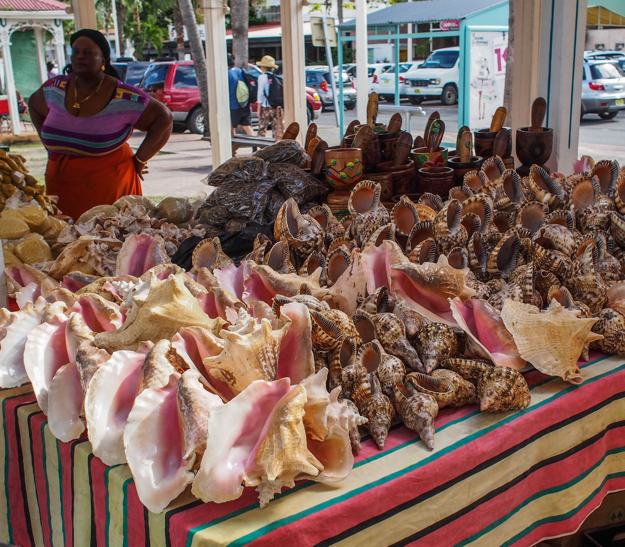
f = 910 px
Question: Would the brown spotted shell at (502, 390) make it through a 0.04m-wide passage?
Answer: no

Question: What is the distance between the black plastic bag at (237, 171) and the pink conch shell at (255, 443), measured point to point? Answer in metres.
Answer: ~1.25m

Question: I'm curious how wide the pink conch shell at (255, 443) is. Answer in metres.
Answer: ~0.17m

